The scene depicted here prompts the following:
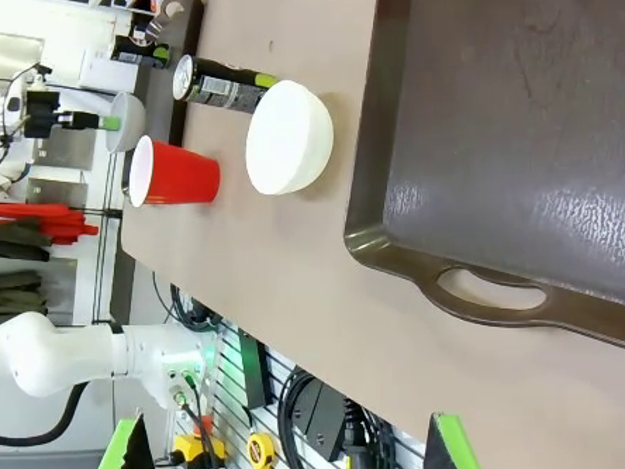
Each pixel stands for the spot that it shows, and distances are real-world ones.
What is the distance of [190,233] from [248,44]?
30.3cm

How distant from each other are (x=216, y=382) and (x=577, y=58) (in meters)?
0.873

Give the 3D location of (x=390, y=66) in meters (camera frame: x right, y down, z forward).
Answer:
(0.068, -0.143, 0.418)

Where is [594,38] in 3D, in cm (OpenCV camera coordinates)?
(18.0, -12.7, 27.4)

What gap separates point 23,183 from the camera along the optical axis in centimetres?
361.7

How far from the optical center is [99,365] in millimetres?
913

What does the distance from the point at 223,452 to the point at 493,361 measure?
2.422ft

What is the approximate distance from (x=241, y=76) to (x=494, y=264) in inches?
14.42

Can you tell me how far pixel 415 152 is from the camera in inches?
15.84

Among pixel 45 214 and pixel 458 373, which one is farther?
pixel 45 214

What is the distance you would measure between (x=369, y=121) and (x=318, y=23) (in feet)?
0.610

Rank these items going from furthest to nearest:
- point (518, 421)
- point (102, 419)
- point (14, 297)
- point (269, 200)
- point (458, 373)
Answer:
1. point (102, 419)
2. point (14, 297)
3. point (269, 200)
4. point (458, 373)
5. point (518, 421)

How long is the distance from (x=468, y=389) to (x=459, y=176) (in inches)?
6.03

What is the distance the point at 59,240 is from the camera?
3794 mm

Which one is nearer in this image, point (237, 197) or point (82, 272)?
point (237, 197)

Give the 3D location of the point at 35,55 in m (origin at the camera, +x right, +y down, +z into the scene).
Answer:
(-2.123, -1.454, 3.427)

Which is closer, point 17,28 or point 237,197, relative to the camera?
point 237,197

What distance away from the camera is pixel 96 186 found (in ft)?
13.069

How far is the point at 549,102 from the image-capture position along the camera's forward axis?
0.995 feet

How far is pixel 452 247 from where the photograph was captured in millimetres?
366

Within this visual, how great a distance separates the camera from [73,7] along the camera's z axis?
138.82 inches

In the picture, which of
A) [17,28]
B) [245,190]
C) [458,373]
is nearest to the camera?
[458,373]

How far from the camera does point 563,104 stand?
0.295 metres
